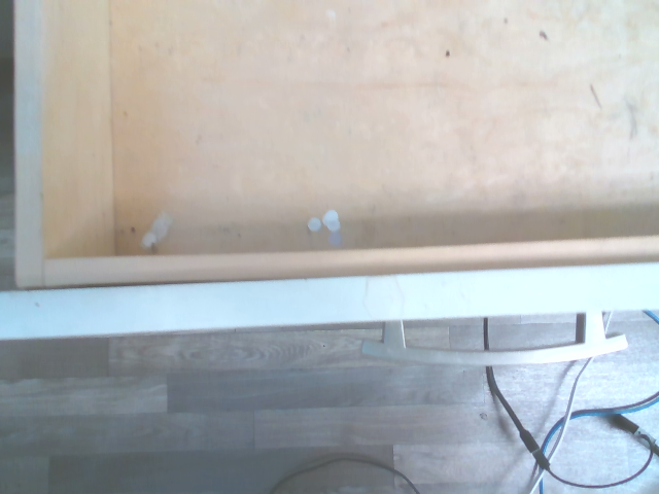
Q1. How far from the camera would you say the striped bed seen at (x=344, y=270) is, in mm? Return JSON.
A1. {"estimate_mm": null}

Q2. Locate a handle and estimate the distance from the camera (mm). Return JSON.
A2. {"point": [494, 353], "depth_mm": 319}

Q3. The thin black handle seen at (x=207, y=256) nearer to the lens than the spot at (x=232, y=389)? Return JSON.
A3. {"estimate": null}

